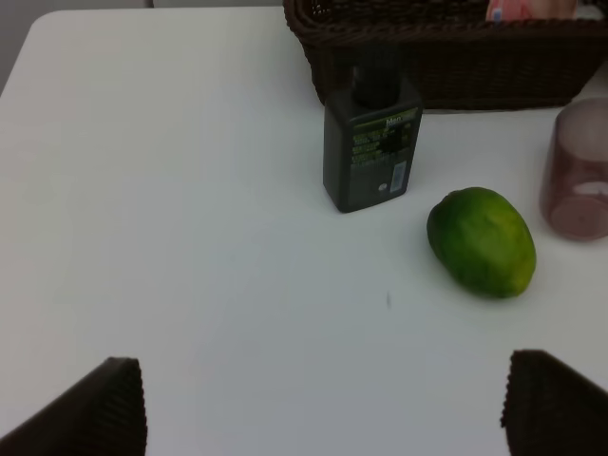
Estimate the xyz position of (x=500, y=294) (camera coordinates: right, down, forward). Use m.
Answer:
(0.114, 0.040, 0.335)

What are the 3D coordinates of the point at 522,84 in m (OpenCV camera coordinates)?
(0.164, -0.104, 0.435)

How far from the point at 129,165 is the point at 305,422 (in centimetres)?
23.8

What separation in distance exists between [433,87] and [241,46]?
0.19m

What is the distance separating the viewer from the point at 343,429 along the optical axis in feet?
1.00

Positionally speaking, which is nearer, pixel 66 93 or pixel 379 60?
pixel 379 60

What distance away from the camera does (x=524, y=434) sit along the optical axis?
0.10 metres

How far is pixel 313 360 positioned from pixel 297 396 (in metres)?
0.02

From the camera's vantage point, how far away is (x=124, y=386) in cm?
9.3

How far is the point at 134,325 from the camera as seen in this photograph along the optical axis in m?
0.35

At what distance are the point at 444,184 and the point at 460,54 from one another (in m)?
0.09

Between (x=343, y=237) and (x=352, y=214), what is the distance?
0.02m

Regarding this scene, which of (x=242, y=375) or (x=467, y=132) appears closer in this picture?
(x=242, y=375)

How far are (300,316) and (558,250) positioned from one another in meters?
0.17

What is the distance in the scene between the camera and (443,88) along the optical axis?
0.44m

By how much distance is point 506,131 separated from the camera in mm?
453

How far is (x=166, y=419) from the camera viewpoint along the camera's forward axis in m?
0.31

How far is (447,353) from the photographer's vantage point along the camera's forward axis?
1.089 feet

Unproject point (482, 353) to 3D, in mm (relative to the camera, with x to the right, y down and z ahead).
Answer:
(103, 74, 332)

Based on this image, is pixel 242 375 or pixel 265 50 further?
pixel 265 50

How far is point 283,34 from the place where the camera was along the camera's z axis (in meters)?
0.55
